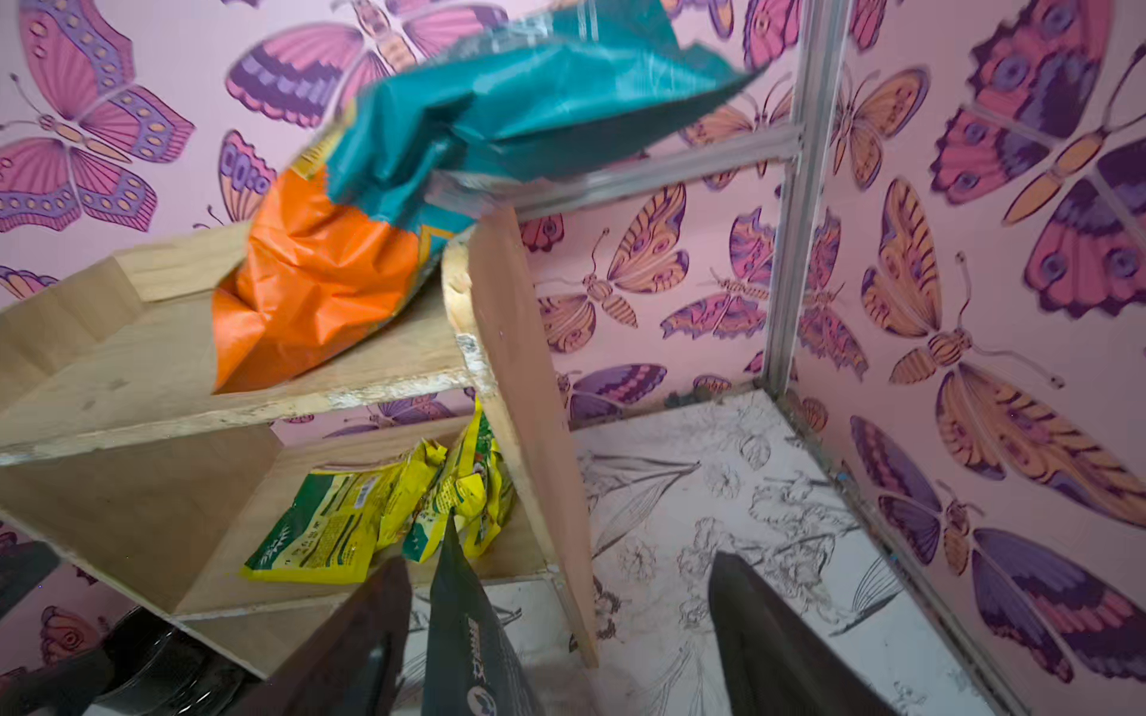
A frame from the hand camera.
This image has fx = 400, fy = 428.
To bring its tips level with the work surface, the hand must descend 454 mm.
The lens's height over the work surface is 549 mm.
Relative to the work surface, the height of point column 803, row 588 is 0 mm.
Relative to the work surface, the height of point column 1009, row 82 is 453 mm.
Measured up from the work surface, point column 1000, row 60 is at 466 mm.
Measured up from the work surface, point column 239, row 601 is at 214 mm.
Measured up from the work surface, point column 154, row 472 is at 317 mm.
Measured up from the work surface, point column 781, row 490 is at 0 mm.
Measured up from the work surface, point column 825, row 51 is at 473 mm.
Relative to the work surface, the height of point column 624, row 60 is 538 mm.
